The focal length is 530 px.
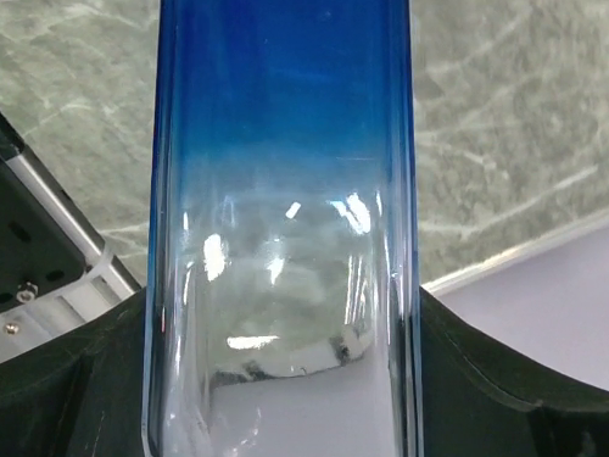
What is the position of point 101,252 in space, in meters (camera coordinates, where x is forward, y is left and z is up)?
(0.322, 0.123, -0.015)

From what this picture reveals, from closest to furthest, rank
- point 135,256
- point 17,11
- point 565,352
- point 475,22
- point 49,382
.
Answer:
point 49,382
point 17,11
point 475,22
point 135,256
point 565,352

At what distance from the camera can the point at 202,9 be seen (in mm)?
122

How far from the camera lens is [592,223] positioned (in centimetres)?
39.4

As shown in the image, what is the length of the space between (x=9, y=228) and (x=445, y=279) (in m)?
0.289

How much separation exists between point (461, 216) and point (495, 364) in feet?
0.940

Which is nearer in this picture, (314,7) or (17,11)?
(314,7)

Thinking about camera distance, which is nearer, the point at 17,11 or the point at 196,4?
the point at 196,4

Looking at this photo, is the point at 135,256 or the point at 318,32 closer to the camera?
the point at 318,32

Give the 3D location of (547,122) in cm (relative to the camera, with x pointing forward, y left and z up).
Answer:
(32.9, -15.2, 6.6)

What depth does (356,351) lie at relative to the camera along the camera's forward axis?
118 millimetres

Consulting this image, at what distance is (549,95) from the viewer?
1.044 feet

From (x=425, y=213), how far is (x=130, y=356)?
0.274 metres

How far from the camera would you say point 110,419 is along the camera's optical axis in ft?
0.316

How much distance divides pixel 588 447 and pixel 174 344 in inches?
3.49

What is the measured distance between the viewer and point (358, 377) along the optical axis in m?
0.118

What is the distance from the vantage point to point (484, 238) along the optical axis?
1.234 ft

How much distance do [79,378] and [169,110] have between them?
63mm

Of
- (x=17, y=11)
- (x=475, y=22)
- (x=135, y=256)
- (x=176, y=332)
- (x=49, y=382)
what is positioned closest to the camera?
(x=49, y=382)

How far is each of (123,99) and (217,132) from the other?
176 mm

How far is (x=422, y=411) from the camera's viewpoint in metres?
0.111

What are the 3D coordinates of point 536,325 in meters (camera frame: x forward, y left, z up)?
(0.402, -0.178, -0.074)

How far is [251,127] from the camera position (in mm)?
120
